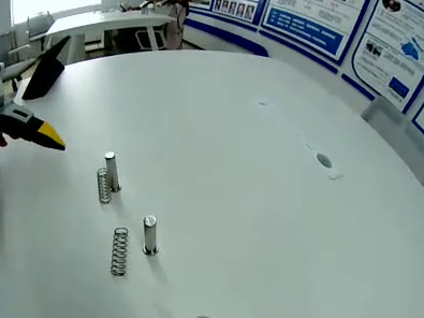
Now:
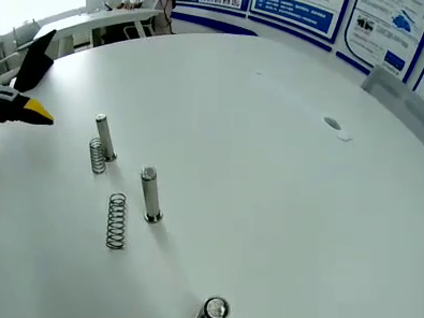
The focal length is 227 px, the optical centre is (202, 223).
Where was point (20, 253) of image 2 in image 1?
[32, 269]
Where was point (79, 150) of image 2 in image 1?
[88, 175]
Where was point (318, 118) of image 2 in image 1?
[311, 154]
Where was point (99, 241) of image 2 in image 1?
[104, 267]
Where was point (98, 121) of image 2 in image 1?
[107, 159]
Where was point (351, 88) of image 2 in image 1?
[351, 119]
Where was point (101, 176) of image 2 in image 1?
[107, 206]
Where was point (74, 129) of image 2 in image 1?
[83, 150]
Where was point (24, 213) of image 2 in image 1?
[35, 232]
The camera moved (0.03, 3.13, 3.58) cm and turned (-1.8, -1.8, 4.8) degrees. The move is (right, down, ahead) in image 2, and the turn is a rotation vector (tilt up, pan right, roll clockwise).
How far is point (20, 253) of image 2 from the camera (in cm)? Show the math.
Same point in image 1: (32, 269)
Lens distortion: too large to triangulate
Depth ≈ 16.9 cm
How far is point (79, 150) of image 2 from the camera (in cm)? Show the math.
Same point in image 1: (88, 175)
Lens distortion: too large to triangulate
Depth ≈ 24.5 cm
